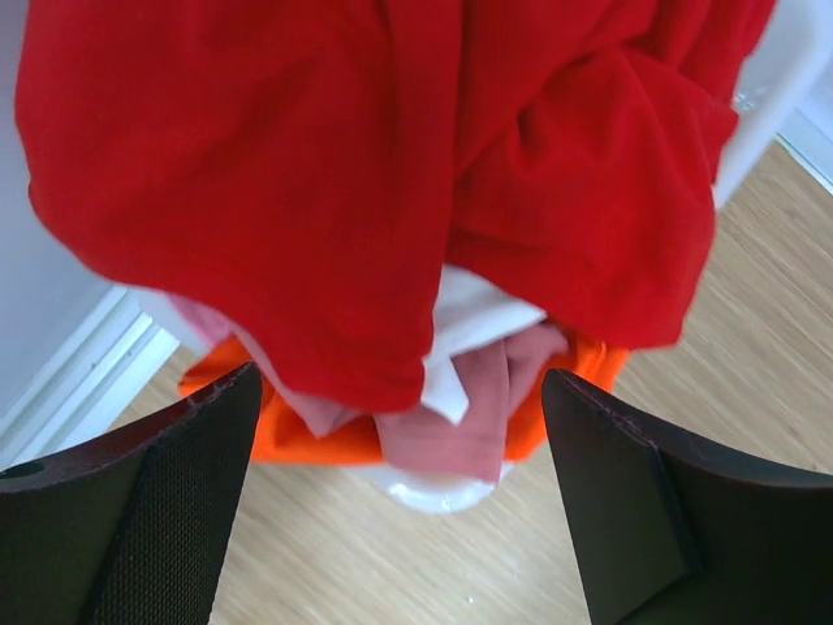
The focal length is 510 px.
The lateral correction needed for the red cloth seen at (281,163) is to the left.
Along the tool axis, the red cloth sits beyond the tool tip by seven centimetres.
